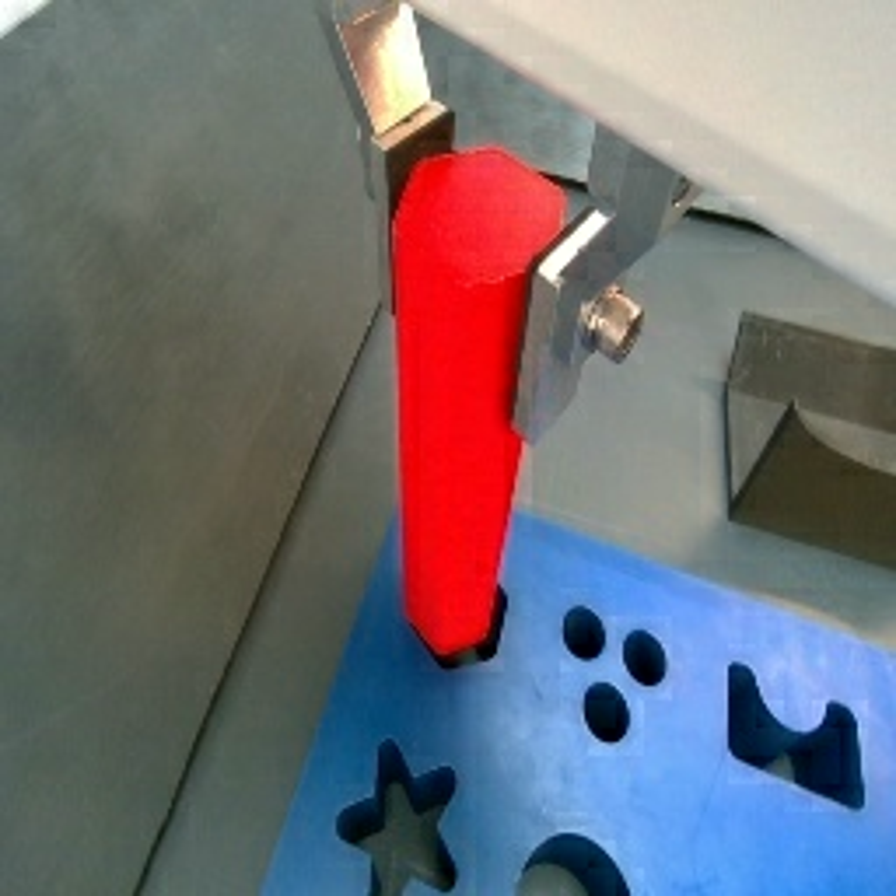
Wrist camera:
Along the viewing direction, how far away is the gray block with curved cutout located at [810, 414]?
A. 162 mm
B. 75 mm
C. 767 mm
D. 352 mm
D
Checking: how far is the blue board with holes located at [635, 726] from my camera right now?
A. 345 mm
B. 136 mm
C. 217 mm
C
